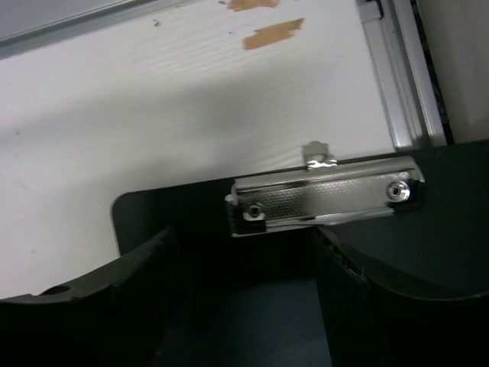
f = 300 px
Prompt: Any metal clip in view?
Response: yep

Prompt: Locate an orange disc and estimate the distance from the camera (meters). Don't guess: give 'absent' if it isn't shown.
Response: absent

